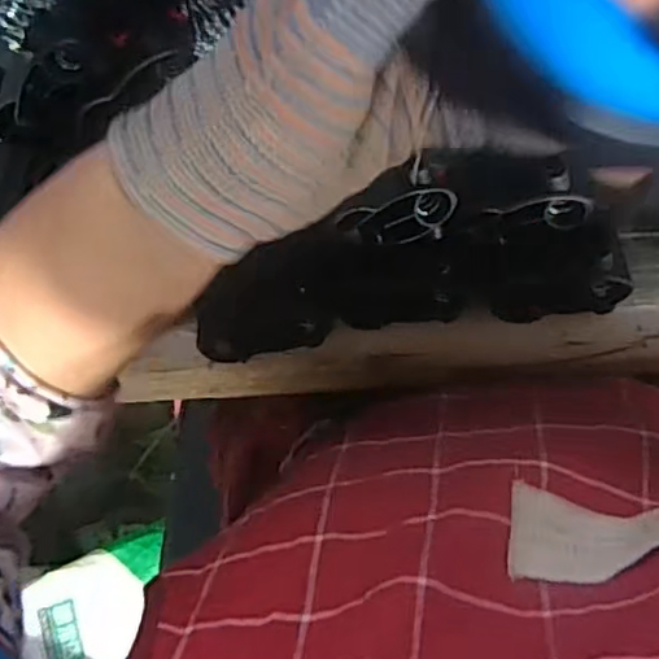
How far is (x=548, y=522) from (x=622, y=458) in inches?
2.04

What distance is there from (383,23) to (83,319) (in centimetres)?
13.3

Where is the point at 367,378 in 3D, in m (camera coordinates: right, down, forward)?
(0.020, 0.021, 0.386)

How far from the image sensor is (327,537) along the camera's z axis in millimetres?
288

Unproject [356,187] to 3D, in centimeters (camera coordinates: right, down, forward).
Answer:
(0.9, -4.8, 23.7)

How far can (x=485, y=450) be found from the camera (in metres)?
0.31

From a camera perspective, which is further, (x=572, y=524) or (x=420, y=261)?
(x=420, y=261)

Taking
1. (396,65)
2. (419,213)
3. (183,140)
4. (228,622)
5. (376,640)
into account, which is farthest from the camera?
(419,213)

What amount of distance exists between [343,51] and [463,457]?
0.600 feet

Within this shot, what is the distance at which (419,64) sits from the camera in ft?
0.73

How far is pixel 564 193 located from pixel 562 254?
0.03m

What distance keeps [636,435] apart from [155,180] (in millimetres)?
224

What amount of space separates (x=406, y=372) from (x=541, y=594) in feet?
0.45

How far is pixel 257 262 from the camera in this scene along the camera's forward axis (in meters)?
0.35

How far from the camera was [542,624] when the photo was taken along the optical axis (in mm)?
249

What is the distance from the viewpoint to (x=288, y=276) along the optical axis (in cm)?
35.3

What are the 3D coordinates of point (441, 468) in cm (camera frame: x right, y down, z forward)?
(4.5, 5.1, 30.4)

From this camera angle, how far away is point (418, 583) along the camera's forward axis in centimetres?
25.2

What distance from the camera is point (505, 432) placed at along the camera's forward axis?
1.039ft

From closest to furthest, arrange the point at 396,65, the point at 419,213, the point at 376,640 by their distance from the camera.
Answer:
the point at 396,65, the point at 376,640, the point at 419,213

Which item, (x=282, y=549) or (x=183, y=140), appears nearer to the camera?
(x=183, y=140)

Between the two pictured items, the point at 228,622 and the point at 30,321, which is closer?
the point at 30,321

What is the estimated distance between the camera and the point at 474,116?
22.7 centimetres
